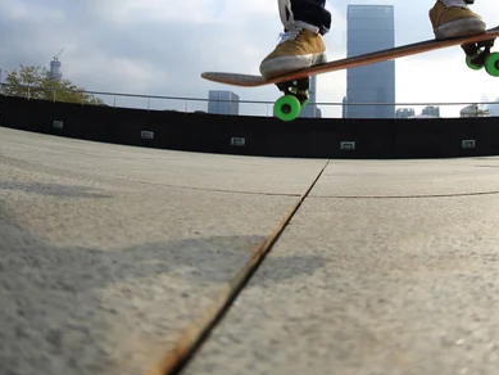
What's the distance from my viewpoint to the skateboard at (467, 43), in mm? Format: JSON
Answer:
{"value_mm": 959}
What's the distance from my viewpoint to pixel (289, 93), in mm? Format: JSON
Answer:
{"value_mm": 1000}
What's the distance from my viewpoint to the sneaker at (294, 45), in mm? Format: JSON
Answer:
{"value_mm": 893}
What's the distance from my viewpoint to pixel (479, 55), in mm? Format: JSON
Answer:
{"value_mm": 993}
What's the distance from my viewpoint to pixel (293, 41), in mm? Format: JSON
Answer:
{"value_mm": 897}
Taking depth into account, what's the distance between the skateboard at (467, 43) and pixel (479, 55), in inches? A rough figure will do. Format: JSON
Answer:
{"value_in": 2}
